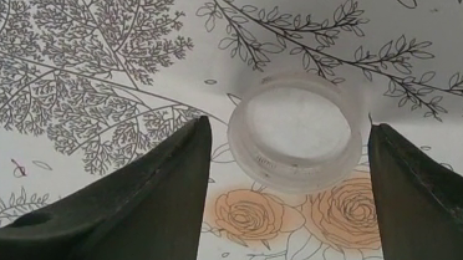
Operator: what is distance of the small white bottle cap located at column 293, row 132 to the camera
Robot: 6.5 inches
